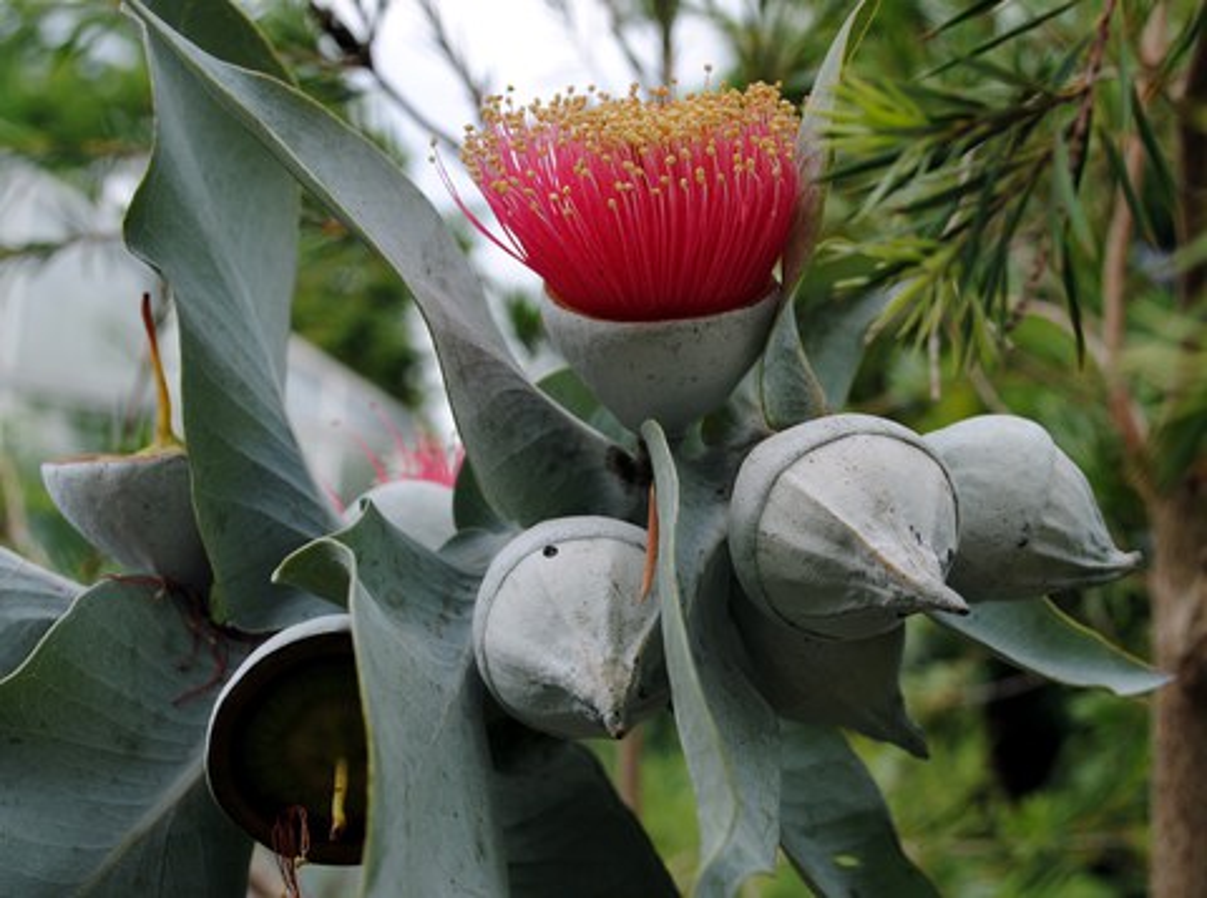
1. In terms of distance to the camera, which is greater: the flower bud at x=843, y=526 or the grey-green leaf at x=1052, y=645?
grey-green leaf
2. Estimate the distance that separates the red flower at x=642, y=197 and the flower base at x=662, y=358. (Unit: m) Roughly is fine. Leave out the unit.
0.04
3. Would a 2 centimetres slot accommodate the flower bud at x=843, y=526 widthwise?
no
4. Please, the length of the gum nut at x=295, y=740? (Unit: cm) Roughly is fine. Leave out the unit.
5
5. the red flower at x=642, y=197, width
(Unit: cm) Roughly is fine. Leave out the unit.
7
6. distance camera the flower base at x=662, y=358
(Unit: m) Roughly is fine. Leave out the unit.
0.52
